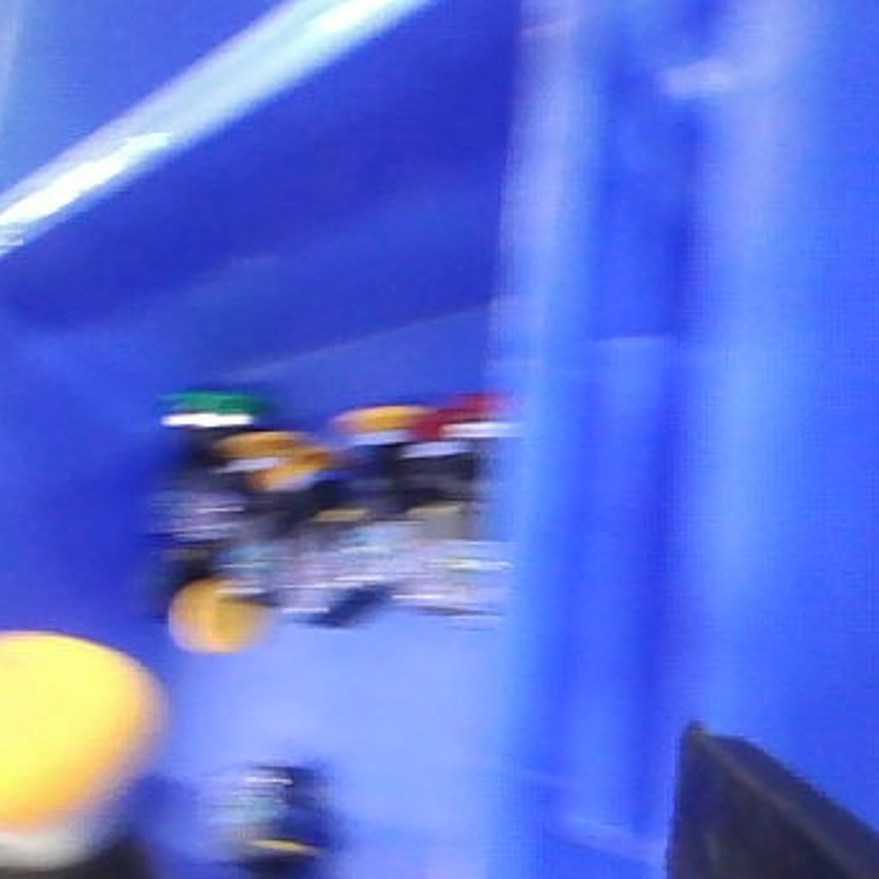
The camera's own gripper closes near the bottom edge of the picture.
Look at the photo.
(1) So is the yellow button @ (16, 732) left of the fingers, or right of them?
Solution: left
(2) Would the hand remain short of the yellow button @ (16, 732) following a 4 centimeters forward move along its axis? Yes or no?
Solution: yes
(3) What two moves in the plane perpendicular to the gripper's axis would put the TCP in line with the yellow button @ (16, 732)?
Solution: left by 4.6 centimeters; down by 3.2 centimeters
